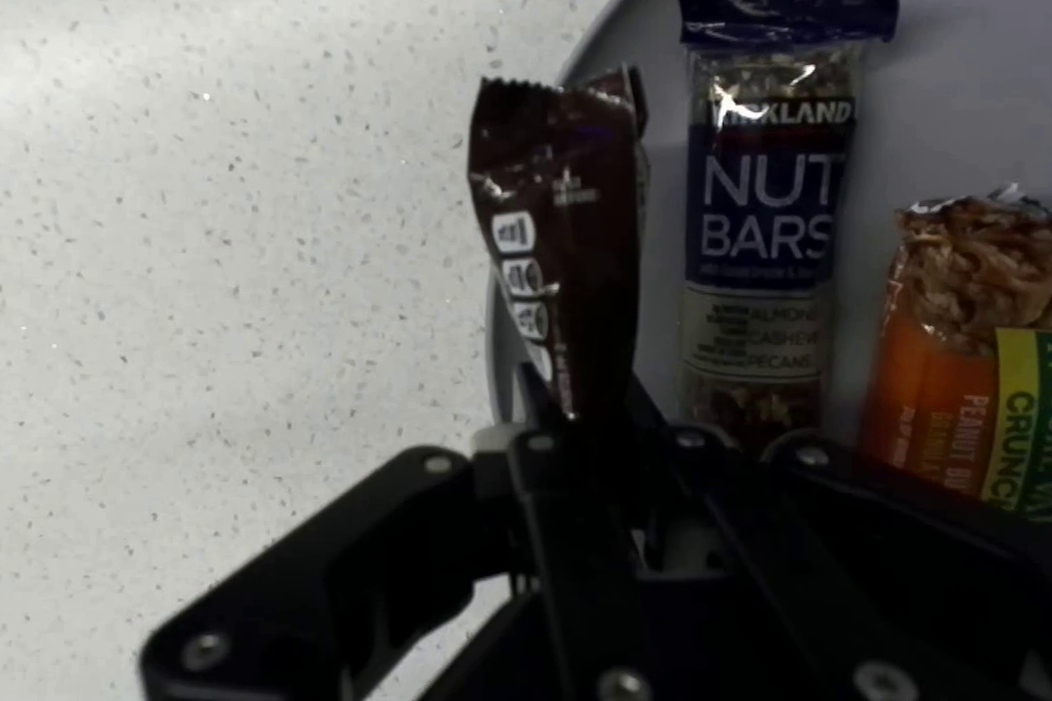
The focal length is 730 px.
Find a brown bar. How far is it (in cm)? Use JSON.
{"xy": [561, 211], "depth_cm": 12.6}
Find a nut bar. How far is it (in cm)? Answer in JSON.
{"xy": [762, 211], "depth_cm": 17.4}
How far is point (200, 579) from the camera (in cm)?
27.4
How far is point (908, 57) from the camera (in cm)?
17.6
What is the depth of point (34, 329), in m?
0.26
